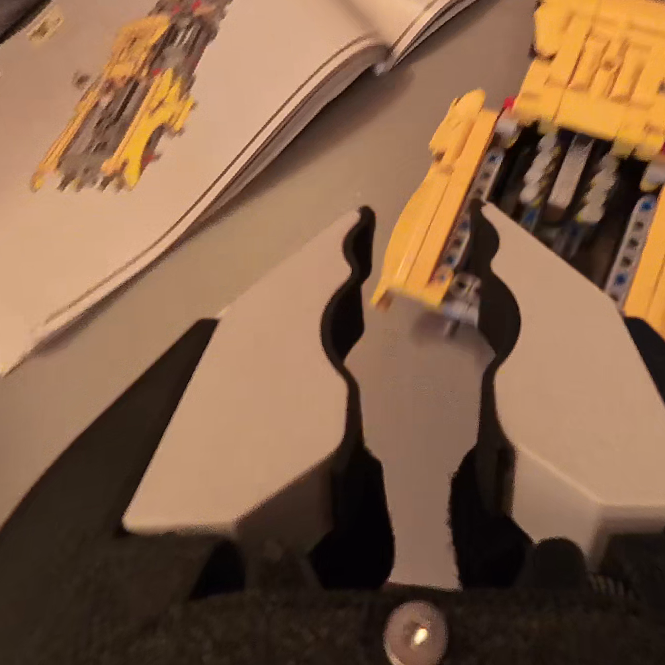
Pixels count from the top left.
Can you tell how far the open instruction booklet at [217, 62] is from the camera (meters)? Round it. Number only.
0.29
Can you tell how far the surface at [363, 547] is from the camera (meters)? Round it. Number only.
0.25
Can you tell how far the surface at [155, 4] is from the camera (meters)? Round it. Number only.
0.32
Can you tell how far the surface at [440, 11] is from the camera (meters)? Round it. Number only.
0.26
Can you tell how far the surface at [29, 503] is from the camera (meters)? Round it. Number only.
0.08
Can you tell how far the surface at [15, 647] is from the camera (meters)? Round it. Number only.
0.06
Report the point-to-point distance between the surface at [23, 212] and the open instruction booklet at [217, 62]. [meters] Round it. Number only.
0.14
